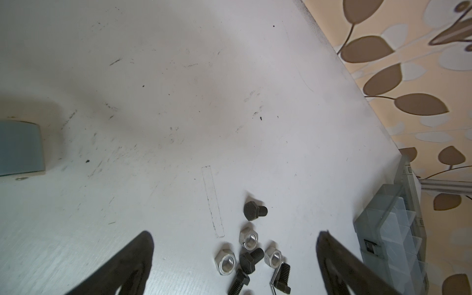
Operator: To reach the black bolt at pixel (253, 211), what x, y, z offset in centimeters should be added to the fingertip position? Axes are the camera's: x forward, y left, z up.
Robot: (12.9, -2.4, -3.1)
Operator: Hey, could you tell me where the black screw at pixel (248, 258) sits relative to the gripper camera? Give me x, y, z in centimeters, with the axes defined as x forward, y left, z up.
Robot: (21.3, -1.6, -13.5)
